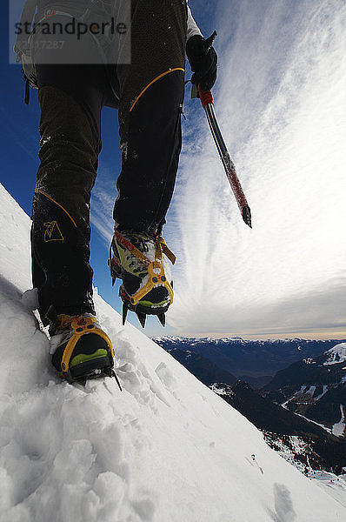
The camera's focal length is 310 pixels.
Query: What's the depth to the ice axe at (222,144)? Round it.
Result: 0.95 meters
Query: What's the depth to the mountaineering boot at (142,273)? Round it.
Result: 0.66 meters
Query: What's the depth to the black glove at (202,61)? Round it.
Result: 0.84 meters
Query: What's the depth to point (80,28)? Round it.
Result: 0.76 meters
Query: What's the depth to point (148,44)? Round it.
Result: 0.62 meters
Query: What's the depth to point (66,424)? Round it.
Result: 0.51 meters
